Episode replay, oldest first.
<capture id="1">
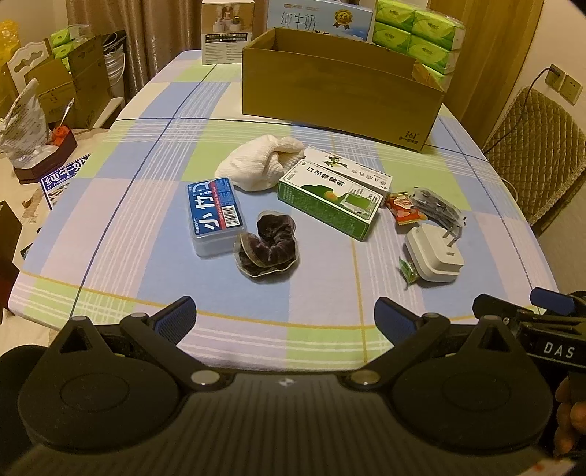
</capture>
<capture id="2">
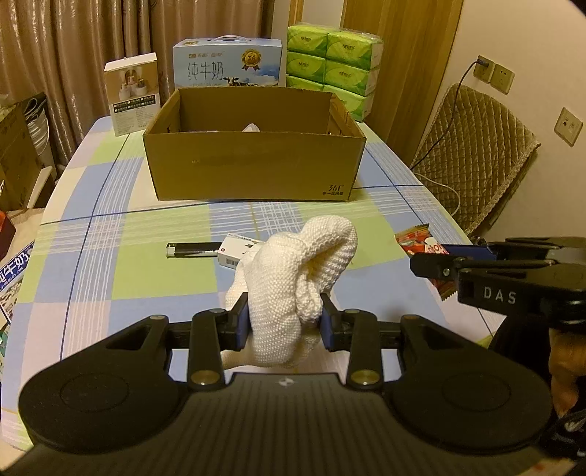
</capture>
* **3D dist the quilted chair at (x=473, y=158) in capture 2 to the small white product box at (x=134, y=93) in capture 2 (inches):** 40.6
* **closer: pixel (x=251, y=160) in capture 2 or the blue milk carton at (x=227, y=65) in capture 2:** pixel (x=251, y=160) in capture 2
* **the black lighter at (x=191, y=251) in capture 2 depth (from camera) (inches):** 14.1
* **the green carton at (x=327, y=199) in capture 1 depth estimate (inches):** 11.6
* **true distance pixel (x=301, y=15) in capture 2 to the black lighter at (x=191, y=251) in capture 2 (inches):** 40.6
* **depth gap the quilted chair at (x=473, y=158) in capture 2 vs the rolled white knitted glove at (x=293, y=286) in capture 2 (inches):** 24.9
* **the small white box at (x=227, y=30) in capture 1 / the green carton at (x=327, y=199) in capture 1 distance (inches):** 22.3
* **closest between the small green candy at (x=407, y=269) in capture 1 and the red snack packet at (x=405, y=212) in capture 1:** small green candy
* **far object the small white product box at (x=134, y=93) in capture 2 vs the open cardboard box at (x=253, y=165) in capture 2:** small white product box
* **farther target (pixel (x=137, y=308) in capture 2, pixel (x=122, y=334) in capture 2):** pixel (x=137, y=308) in capture 2
